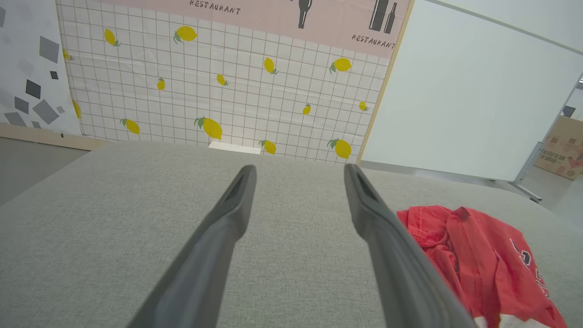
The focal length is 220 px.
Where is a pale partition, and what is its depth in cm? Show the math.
Position in the image: (469, 91)
Edges: (452, 172), (502, 26)
Apparent span = √((502 - 452)² + (172 - 26)²) = 154 px
True span ≈ 76.1 cm
Distance = focal length · true span / apparent span = 220 · 76.1 / 154 = 108.7 cm
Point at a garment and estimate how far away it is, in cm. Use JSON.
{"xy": [478, 260], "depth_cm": 22.0}
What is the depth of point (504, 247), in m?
0.231
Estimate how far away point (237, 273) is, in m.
0.230
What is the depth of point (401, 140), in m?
1.178
